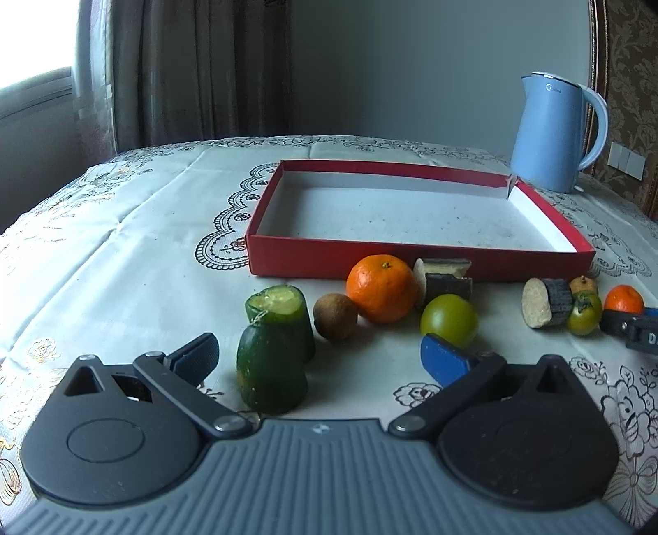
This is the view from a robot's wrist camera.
Tell me the distance between the camera and the spot at pixel 528,162.
0.472 m
Please report the distance between the lens and the spot at pixel 387,54.
0.989 m
Find the real distance, not the image one, between the spot at pixel 528,162 and the spot at pixel 178,233.
0.598 m
What's nearer the camera in this picture, the spot at pixel 302,113 or the spot at pixel 193,254?
the spot at pixel 193,254
distance camera the spot at pixel 474,44
0.830 m
Please give distance of the spot at pixel 387,54 from the spot at pixel 227,126.
0.682 m
What's the range from the camera to the spot at pixel 227,126?
0.941 m
